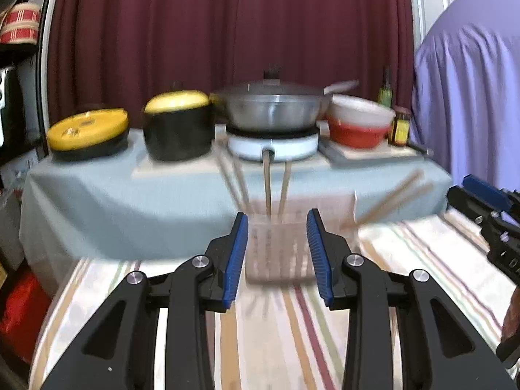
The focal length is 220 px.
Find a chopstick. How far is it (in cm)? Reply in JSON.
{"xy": [287, 163], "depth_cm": 54.8}
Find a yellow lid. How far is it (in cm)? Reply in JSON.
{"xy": [90, 128], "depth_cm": 46.4}
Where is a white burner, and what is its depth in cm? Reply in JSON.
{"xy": [247, 148], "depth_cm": 52.6}
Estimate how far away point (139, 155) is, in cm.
58.7
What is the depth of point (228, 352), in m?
0.215
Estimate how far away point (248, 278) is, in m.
0.336
